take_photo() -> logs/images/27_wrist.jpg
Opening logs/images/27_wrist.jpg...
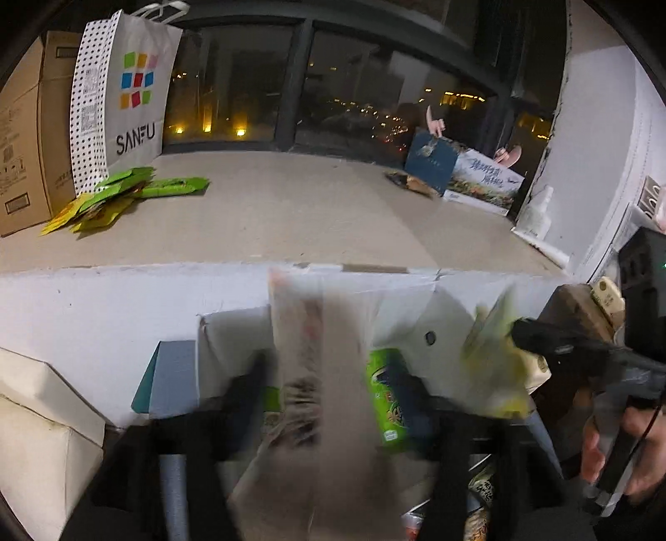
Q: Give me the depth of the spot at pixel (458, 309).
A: Roughly 28.7 cm from the viewpoint.
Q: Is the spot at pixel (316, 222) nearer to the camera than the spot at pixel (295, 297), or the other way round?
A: The spot at pixel (295, 297) is nearer.
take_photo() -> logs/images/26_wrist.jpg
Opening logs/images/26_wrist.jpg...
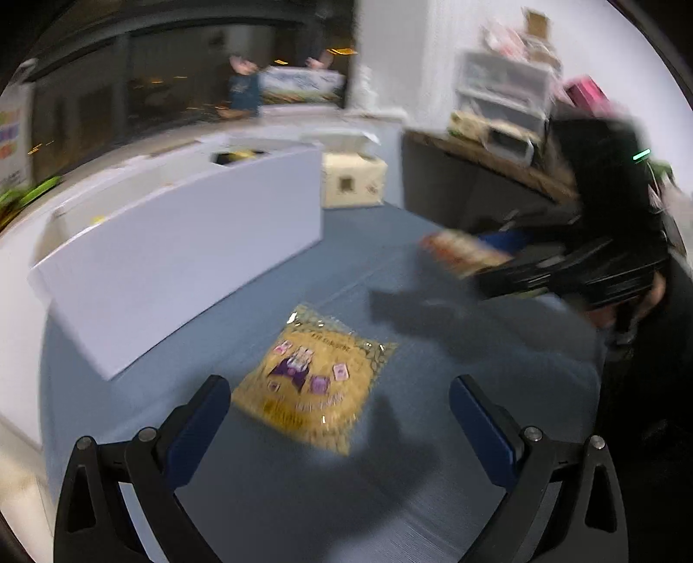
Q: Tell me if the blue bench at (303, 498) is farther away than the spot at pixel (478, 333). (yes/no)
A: no
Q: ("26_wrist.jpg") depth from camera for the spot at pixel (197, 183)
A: It's about 16.3 cm away.
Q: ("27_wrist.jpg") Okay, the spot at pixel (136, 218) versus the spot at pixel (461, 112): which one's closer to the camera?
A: The spot at pixel (136, 218) is in front.
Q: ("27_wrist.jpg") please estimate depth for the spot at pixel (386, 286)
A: Approximately 29.9 cm.
